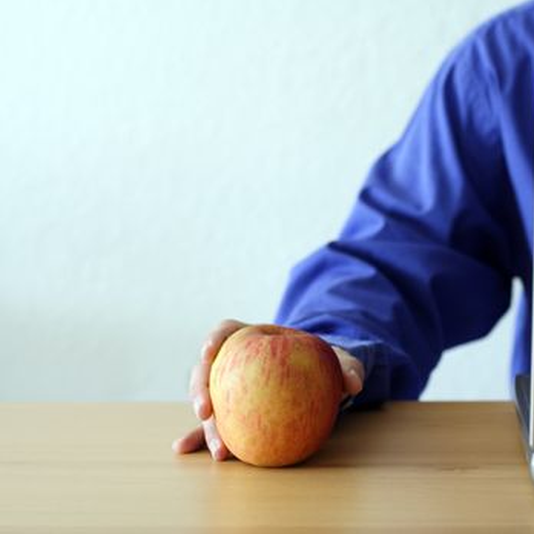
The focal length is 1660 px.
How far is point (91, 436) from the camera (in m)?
1.024
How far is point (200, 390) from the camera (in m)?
0.983
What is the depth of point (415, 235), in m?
1.351
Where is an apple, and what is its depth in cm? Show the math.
Position in the image: (275, 395)
Endpoints: (270, 465), (278, 326)
Size in the image = √((278 - 270)² + (465 - 326)²) = 139 px
Actual size ≈ 8.0 cm
Depth = focal length × actual size / size in the image = 1660 × 8.0 / 139 = 95.5 cm
